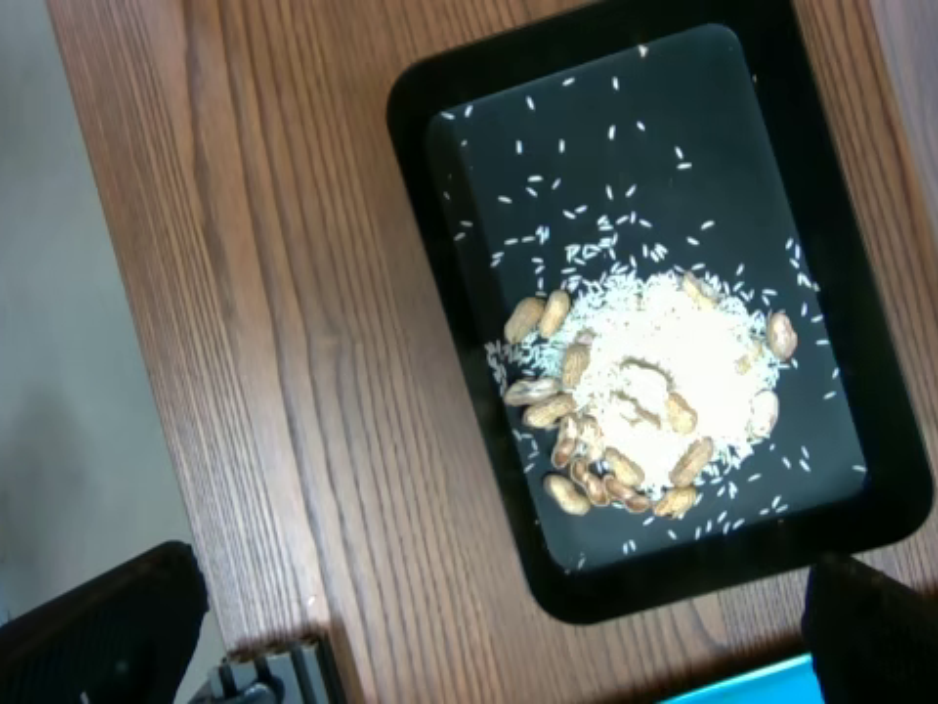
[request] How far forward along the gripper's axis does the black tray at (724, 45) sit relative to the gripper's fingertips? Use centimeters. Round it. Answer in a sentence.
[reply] Moving straight along its axis, the tool tip reaches the level of the black tray at (724, 45) after 28 cm.
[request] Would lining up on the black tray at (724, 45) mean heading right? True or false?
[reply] true
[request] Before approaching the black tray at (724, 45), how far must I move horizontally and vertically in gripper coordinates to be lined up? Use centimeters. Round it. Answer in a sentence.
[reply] The alignment correction needed for the black tray at (724, 45) in the tool frame is 11 cm to the right and 7 cm up.
